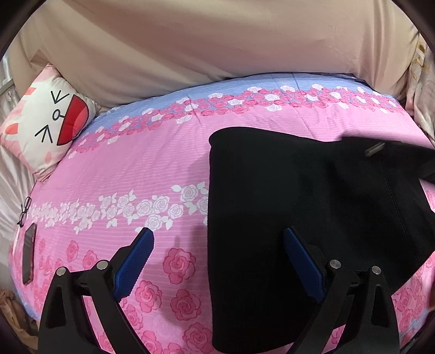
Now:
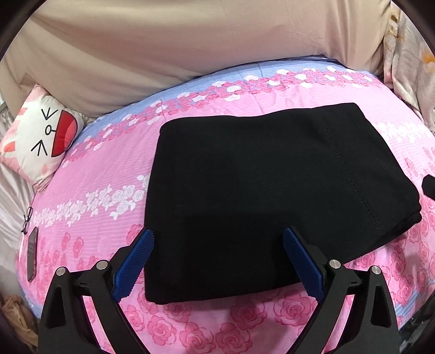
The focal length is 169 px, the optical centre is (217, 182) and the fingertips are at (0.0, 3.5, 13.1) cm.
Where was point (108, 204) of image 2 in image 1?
[131, 215]
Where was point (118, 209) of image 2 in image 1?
[147, 225]
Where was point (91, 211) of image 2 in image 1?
[107, 221]
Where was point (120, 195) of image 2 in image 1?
[149, 207]
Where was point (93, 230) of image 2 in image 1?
[111, 246]
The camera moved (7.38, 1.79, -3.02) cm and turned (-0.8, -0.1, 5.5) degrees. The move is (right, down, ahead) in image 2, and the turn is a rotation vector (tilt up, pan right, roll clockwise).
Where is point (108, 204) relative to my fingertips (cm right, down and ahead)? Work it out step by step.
In image 1: (131, 215)
Lens distortion: too large to triangulate
Estimated depth ≈ 24.8 cm
Right of the camera ≈ -19.1 cm
Down from the camera ≈ 3.8 cm
From the fingertips = (right, down, depth) − fingertips = (-19.1, 3.8, 24.8) − (0.0, 3.5, 13.1) = (-19.1, 0.3, 11.7) cm
Between the fingers? no
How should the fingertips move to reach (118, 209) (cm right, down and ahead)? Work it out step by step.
In image 1: (147, 225)
Lens distortion: too large to triangulate
Estimated depth ≈ 23.5 cm
Right of the camera ≈ -16.0 cm
Down from the camera ≈ 4.4 cm
From the fingertips = (right, down, depth) − fingertips = (-16.0, 4.4, 23.5) − (0.0, 3.5, 13.1) = (-16.0, 0.9, 10.4) cm
Between the fingers? no
